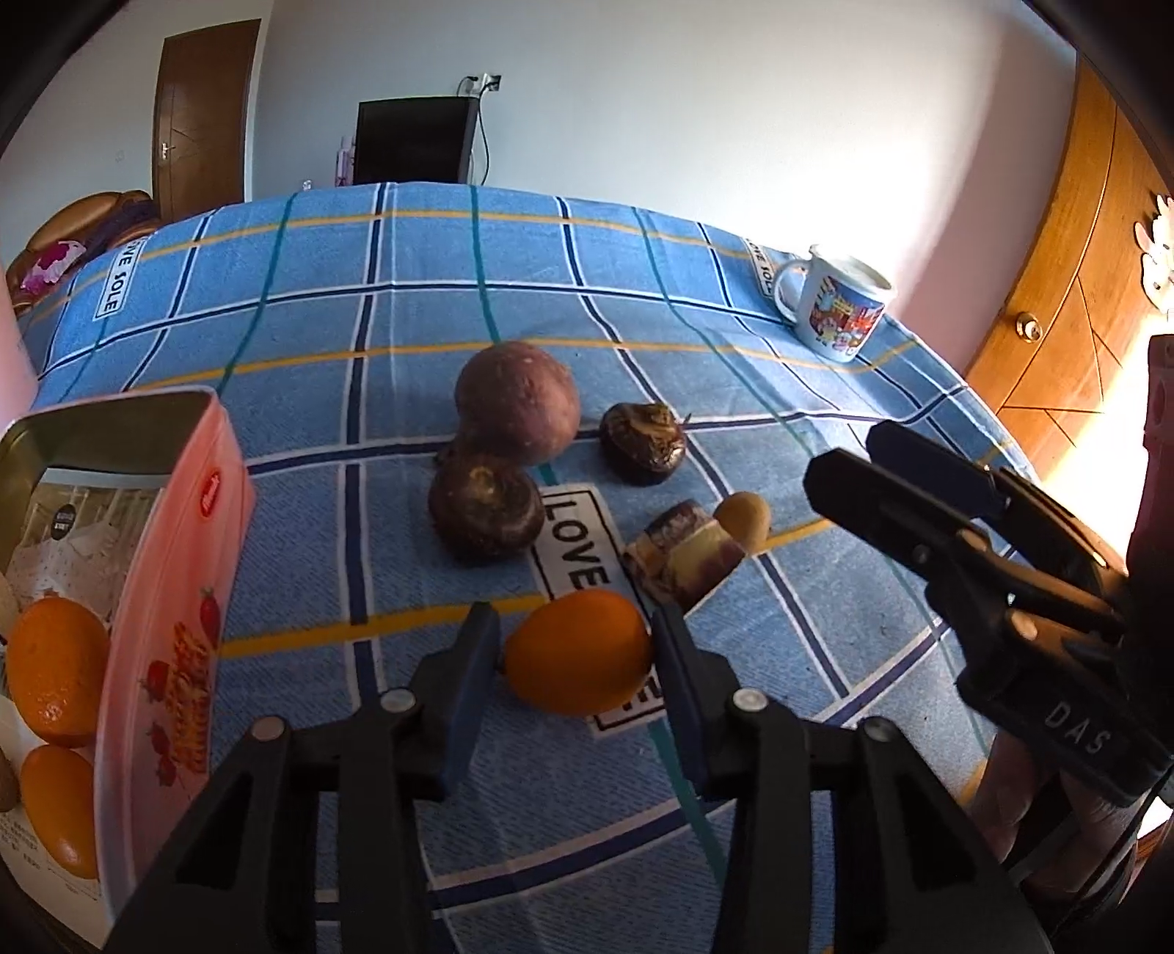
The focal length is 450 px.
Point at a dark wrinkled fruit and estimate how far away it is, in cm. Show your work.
Location: (643, 441)
Edges: (600, 443), (685, 443)
Size in the image = 685 - 600 = 85 px
True size ~ 3.7 cm
Depth = focal length * true size / size in the image = 450 * 3.7 / 85 = 19.6 cm
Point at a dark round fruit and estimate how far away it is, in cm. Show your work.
Location: (485, 507)
Edges: (430, 486), (540, 532)
Size in the image = sqrt((540 - 430)**2 + (532 - 486)**2) = 119 px
True size ~ 3.8 cm
Depth = focal length * true size / size in the image = 450 * 3.8 / 119 = 14.4 cm
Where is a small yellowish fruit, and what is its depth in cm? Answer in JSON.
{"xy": [745, 518], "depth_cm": 16.2}
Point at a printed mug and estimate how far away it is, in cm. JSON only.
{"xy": [841, 305], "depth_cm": 33.5}
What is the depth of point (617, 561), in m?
0.160
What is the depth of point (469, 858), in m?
0.083
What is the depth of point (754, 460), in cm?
21.8
